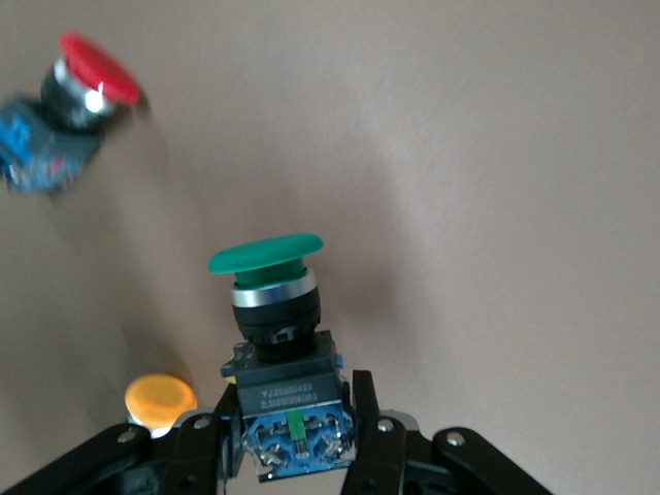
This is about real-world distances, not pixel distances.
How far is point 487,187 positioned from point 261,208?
12.5 centimetres

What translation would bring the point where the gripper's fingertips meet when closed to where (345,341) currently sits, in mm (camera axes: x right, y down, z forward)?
(19, -5, 71)

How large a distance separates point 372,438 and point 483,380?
0.149 metres

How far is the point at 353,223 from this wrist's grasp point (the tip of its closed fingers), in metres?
0.098

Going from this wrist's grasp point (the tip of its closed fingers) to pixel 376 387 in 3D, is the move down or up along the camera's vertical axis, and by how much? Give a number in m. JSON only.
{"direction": "down", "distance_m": 0.023}

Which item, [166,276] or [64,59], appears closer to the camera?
[64,59]

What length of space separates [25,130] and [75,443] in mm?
194

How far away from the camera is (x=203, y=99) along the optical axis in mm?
216

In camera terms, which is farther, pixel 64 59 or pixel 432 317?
pixel 432 317

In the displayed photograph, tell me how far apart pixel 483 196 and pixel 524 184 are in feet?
0.076

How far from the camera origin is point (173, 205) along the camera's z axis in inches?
8.90

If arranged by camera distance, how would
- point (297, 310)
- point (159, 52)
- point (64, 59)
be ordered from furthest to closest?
point (159, 52) > point (64, 59) > point (297, 310)

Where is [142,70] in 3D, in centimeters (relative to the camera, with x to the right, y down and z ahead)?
(-10.3, -9.7, 21.5)

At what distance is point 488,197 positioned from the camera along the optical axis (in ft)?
0.717

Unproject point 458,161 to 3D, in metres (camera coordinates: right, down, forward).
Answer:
(0.068, -0.048, 0.216)

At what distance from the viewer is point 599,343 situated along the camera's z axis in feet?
0.752

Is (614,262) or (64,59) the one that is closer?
(64,59)

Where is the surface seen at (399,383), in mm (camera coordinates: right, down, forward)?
(40, 80, 238)

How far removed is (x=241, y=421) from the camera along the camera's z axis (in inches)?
5.26

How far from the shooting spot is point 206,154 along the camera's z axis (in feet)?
0.724

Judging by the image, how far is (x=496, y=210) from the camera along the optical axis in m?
0.220

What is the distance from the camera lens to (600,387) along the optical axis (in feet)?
0.766

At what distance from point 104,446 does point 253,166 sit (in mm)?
153

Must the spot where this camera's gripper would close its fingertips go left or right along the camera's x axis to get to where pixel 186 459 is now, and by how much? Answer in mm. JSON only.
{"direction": "left", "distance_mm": 26}

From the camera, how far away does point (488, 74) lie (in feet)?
0.685

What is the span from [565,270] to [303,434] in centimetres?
17.5

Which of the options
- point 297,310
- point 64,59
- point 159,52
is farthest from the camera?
point 159,52
